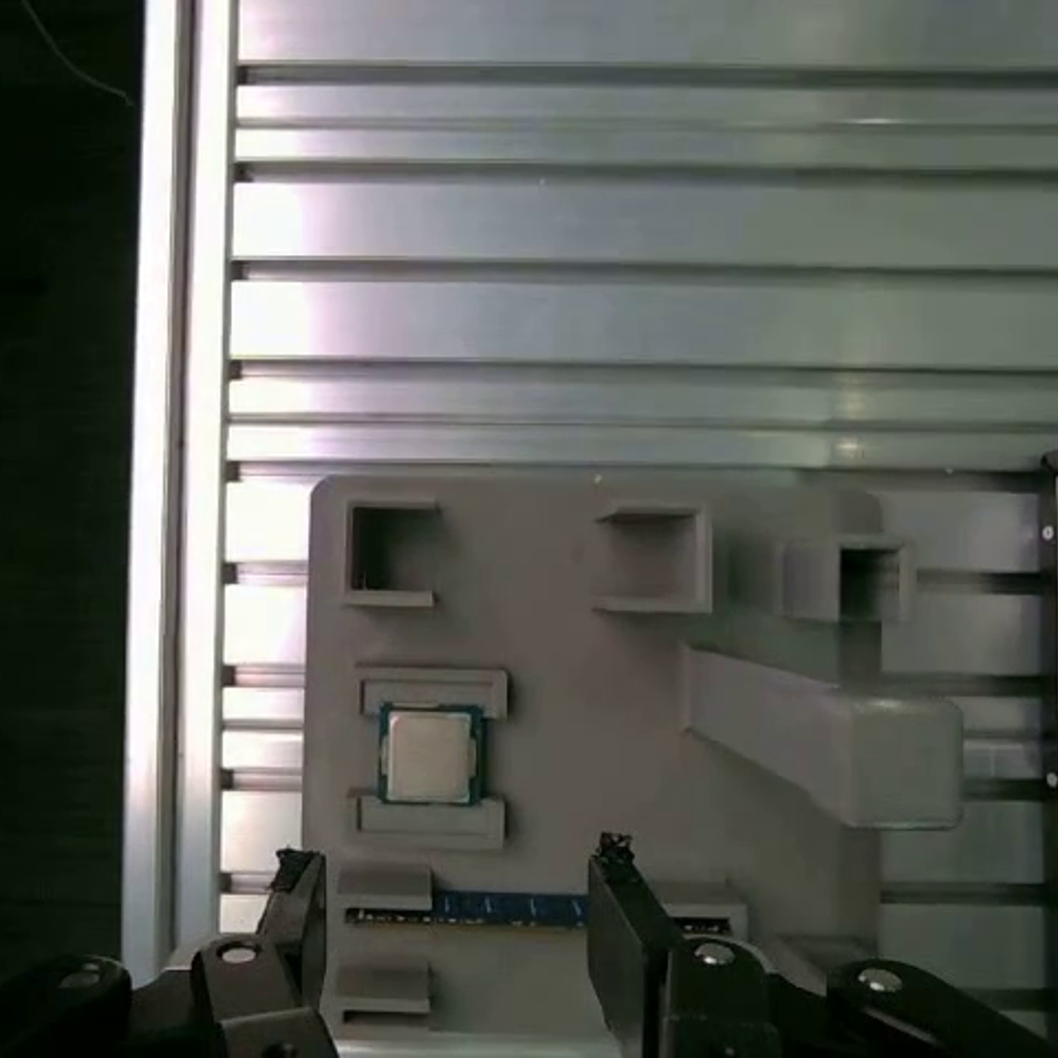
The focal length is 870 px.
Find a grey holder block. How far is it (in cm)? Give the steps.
Pixel: (876, 761)
Edges: (810, 797), (833, 687)
Apparent size = sqrt((833 - 810)^2 + (797 - 687)^2) = 112 px
True size ≈ 2.6 cm
Distance = focal length * true size / apparent size = 870 * 2.6 / 112 = 20.2 cm
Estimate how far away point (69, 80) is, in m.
1.223
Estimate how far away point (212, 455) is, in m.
0.342
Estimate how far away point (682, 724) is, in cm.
32.8
